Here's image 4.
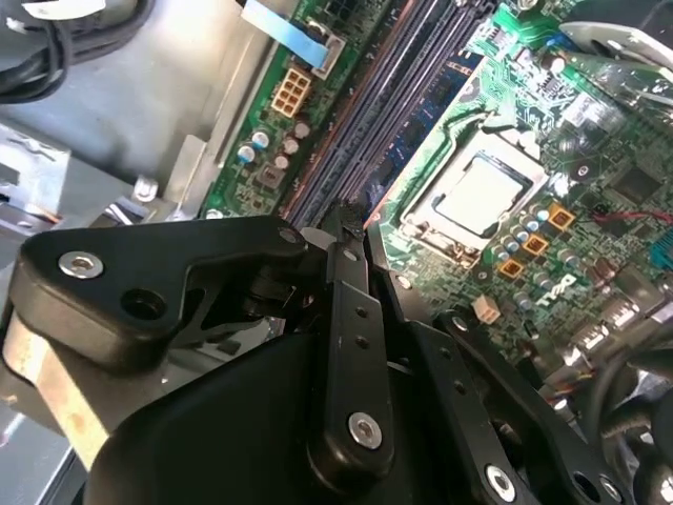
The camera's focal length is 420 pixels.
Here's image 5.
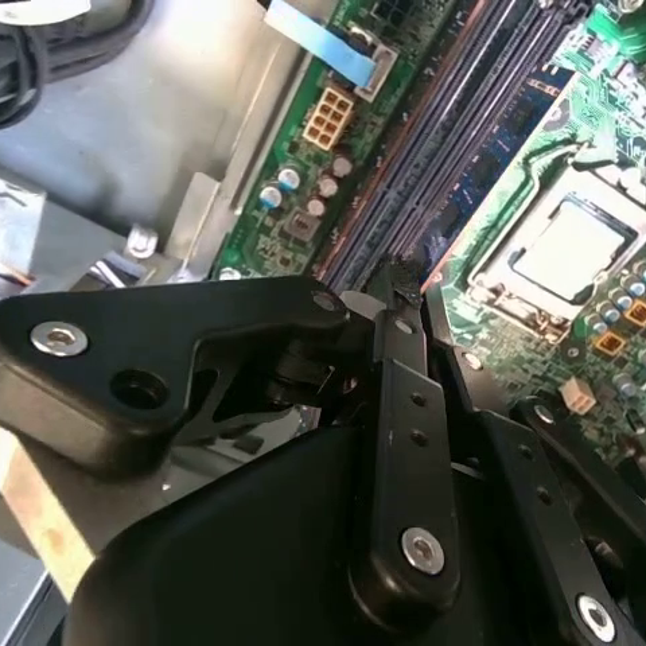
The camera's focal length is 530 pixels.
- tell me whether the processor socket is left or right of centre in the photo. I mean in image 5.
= right
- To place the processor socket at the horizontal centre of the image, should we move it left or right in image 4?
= left
